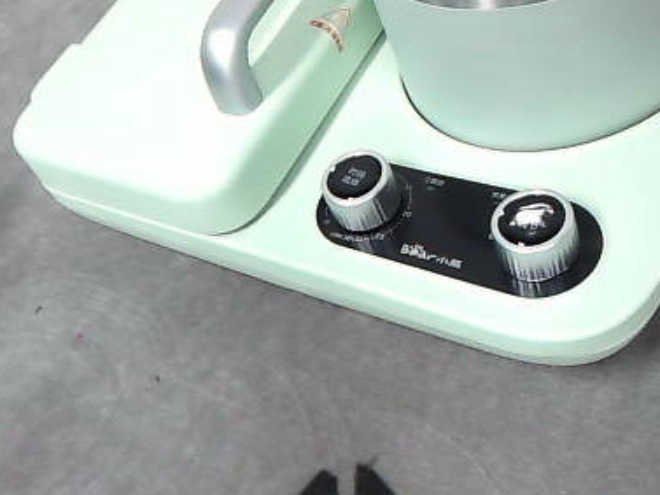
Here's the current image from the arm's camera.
pixel x=601, y=81 distance to camera - 32.8 cm
the chrome dials at x=366, y=189 distance to camera - 35.5 cm
pixel x=191, y=160 distance to camera - 38.6 cm
pixel x=51, y=86 distance to camera - 46.3 cm
pixel x=349, y=226 distance to camera - 36.2 cm
pixel x=209, y=275 distance to camera - 46.0 cm
pixel x=384, y=231 camera depth - 36.0 cm
pixel x=561, y=257 depth (from camera) - 31.3 cm
